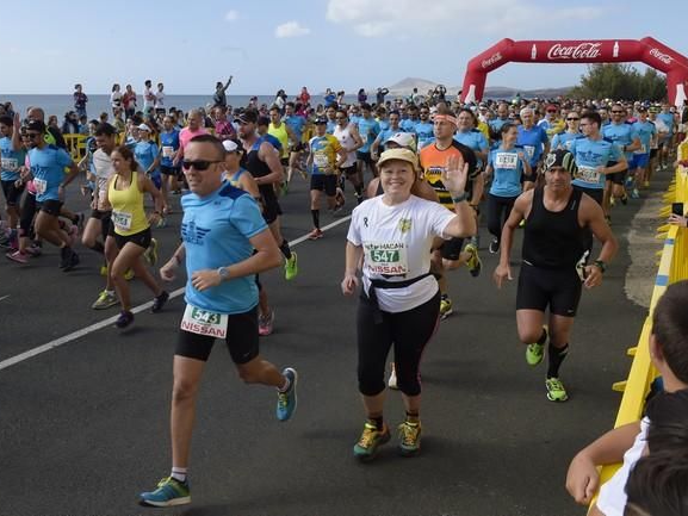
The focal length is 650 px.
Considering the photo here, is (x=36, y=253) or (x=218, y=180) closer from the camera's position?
(x=218, y=180)

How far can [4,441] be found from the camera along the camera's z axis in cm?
435

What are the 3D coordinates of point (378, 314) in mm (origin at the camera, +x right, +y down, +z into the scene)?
(207, 336, 3919)

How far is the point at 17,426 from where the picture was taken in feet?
15.0

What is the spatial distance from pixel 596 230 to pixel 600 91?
7739 centimetres

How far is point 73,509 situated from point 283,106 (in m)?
23.8

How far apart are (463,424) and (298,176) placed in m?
16.1

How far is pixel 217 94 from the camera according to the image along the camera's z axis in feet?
67.8

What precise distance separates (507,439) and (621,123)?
10258 millimetres

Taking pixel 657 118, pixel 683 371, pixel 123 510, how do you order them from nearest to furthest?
1. pixel 683 371
2. pixel 123 510
3. pixel 657 118

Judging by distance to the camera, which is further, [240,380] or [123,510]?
[240,380]

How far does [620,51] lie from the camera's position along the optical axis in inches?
1027

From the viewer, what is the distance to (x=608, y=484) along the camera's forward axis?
1.81m

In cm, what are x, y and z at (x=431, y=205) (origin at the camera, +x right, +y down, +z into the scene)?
(52, -31, 392)

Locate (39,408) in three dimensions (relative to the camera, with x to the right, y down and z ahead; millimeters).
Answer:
(-2272, 1123, 4838)

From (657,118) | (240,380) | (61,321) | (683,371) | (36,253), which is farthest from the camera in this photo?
(657,118)

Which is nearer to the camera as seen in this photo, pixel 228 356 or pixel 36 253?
pixel 228 356

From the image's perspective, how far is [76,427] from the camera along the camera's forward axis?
454 cm

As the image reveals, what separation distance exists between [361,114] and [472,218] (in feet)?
47.5

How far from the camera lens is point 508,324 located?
6720mm

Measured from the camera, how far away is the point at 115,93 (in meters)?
24.3

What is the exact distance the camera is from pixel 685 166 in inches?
471

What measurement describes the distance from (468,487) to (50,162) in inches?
274
